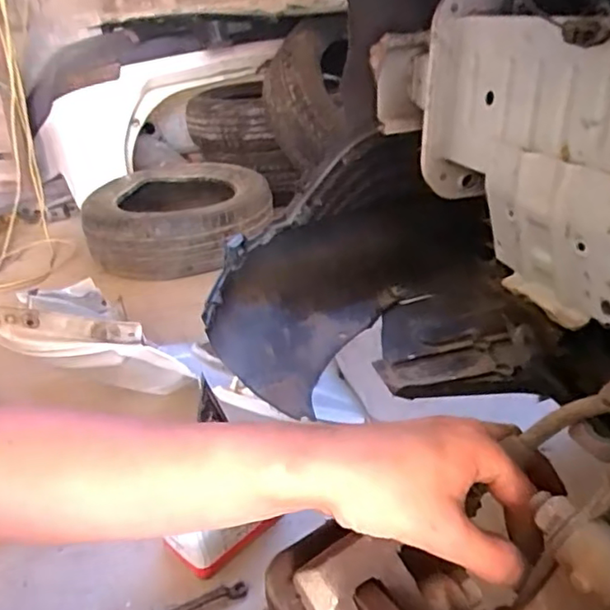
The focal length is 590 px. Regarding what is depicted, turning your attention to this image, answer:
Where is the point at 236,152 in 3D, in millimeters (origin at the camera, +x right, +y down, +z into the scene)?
(-266, -587, 2263)

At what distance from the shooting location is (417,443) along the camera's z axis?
289mm

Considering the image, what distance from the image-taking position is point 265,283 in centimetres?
79.7

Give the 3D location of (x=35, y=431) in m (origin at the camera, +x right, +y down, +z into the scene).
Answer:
(-0.150, 0.070, 0.317)

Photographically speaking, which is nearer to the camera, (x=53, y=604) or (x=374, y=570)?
(x=374, y=570)

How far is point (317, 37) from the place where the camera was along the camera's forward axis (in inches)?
83.54

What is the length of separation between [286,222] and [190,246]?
0.872 meters

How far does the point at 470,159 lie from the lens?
72.3 centimetres

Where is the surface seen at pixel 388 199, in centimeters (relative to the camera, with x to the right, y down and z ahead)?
(12.6, -16.0, 90.7)

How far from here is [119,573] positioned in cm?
80.3

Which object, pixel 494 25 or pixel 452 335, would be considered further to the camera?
pixel 452 335

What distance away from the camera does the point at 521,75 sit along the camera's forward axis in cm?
61.0

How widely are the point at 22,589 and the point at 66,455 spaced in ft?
2.092

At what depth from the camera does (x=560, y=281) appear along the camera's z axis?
0.614 meters

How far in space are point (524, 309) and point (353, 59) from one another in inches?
17.95

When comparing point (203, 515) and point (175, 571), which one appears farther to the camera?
point (175, 571)

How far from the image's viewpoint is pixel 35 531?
30.8 cm

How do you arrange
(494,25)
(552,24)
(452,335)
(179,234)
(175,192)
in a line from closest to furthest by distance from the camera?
(552,24) < (494,25) < (452,335) < (179,234) < (175,192)

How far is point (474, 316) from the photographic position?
796 mm

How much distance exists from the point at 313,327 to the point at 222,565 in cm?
34.6

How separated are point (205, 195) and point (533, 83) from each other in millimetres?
1514

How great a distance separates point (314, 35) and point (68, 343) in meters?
1.593

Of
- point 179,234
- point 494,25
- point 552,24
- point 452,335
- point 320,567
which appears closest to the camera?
point 320,567
